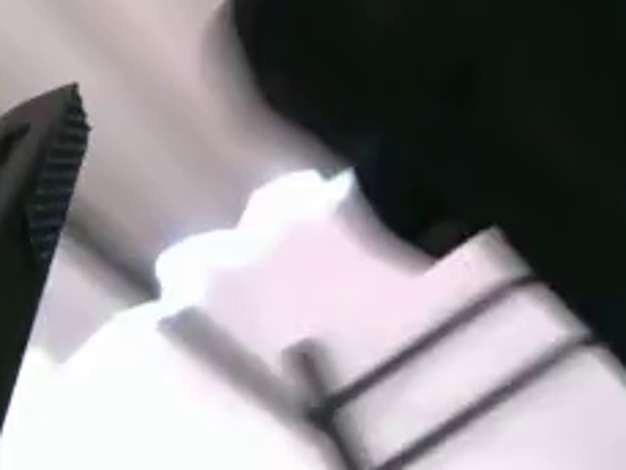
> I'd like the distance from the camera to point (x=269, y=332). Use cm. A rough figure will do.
152
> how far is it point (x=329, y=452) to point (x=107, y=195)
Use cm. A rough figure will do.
59
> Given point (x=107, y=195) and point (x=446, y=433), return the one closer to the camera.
point (x=446, y=433)
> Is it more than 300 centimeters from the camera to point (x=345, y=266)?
nope
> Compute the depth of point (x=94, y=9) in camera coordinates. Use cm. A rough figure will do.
134
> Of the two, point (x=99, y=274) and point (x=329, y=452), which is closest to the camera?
point (x=329, y=452)
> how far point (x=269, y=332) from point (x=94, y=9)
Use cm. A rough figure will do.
60
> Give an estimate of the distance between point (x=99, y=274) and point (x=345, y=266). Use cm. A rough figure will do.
45
